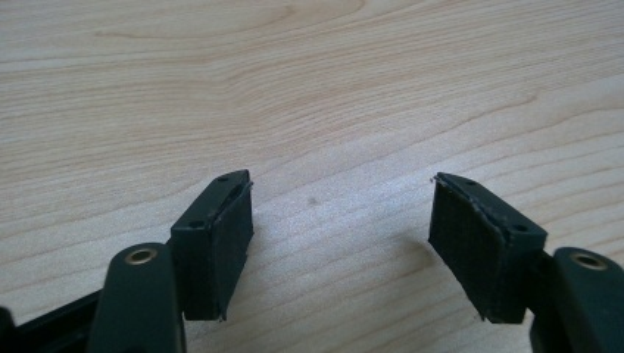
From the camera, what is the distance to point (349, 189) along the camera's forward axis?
11.9 cm

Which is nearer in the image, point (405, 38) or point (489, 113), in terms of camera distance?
point (489, 113)

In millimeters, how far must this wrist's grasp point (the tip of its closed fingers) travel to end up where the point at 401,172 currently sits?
28

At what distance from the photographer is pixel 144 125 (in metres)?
0.13

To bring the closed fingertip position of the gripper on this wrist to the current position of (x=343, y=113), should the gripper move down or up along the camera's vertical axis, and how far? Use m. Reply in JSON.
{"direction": "up", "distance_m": 0.034}

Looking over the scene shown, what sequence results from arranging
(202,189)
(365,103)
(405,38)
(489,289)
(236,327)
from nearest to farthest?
(489,289) < (236,327) < (202,189) < (365,103) < (405,38)

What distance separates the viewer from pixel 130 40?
0.499 feet

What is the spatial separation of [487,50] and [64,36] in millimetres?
211

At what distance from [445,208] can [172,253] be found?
69 millimetres

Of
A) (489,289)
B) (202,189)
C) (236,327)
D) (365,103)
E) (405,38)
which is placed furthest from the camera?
(405,38)

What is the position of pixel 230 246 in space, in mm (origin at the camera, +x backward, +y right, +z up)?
(-75, -19, -16)

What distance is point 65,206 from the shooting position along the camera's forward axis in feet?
0.35

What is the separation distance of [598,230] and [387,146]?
0.270 ft

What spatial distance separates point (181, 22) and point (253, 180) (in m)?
0.10

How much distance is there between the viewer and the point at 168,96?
0.14 meters

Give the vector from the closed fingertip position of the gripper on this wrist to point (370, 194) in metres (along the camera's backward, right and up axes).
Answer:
(-0.004, 0.012, 0.001)

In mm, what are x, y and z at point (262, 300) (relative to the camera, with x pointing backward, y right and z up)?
(-97, -15, -38)

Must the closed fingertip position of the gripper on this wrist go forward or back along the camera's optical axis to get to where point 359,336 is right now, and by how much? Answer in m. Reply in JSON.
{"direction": "back", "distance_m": 0.020}

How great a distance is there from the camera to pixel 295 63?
152 millimetres

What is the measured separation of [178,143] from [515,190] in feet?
0.43

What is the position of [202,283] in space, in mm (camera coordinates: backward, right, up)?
(-66, -23, -22)

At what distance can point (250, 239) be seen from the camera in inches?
4.15

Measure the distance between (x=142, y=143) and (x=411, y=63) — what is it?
127 millimetres

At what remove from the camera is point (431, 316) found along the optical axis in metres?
0.10

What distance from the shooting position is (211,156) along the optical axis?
0.12 meters

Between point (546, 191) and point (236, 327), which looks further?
point (546, 191)
